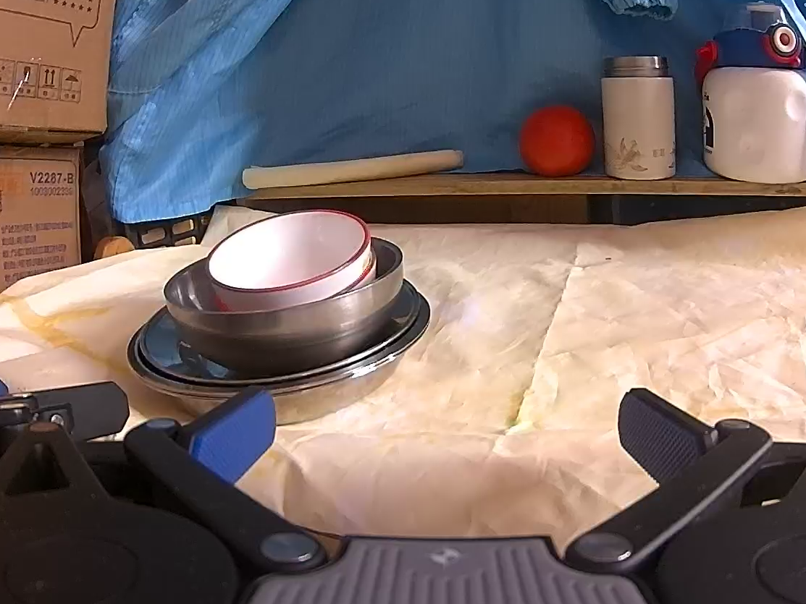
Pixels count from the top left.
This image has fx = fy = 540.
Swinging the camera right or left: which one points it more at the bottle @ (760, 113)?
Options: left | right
right

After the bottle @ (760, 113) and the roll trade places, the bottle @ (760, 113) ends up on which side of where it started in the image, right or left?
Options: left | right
left

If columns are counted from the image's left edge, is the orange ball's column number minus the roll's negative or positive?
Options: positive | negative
positive

